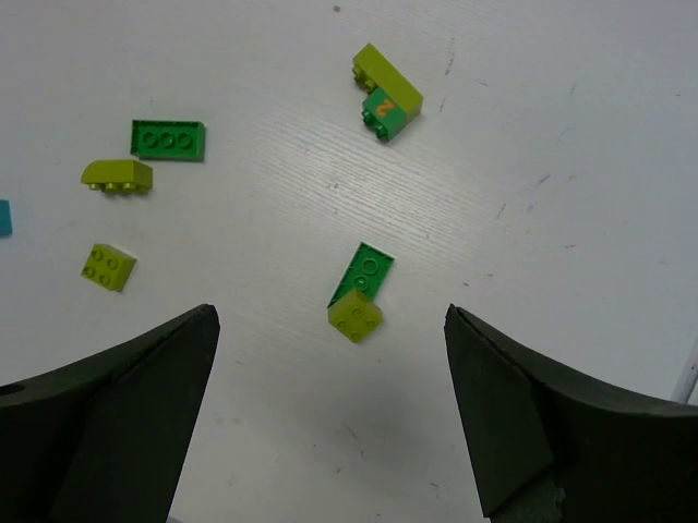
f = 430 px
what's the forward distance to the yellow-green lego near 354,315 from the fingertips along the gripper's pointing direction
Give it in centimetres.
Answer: 10.5cm more.
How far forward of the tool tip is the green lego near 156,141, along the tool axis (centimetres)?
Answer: 24.7cm forward.
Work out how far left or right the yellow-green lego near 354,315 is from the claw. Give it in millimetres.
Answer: For the yellow-green lego near 354,315: 10mm to the right.
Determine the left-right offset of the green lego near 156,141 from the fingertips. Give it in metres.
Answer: That's 0.169m to the left.
